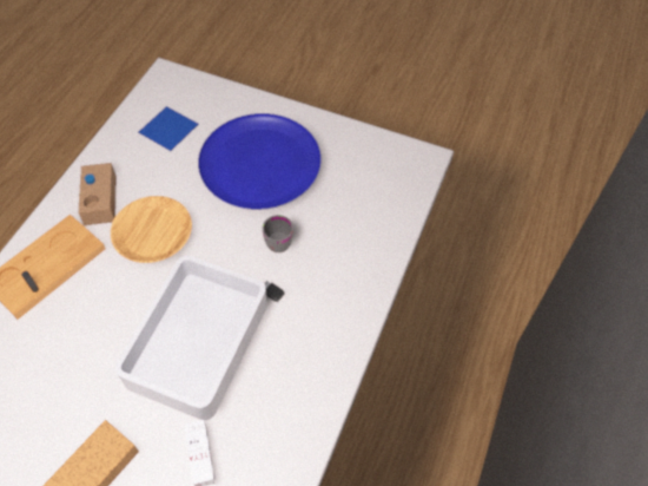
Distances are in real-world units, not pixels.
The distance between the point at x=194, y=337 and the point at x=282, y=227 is 231 mm.
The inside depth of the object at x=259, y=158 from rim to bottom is 18 mm.
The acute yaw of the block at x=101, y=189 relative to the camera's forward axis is 10 deg.
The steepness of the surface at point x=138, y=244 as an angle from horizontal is 0 deg.
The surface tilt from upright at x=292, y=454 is 90 deg.
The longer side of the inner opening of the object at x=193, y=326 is 194 mm.
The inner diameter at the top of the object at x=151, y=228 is 126 mm.
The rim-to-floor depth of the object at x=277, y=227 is 41 mm.
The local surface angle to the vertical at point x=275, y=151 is 90 deg.
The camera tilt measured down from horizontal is 58 deg.
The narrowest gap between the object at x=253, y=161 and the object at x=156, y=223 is 49 mm.
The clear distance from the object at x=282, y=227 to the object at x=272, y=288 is 53 mm.
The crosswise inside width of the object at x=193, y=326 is 133 mm.
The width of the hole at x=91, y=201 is 26 mm.
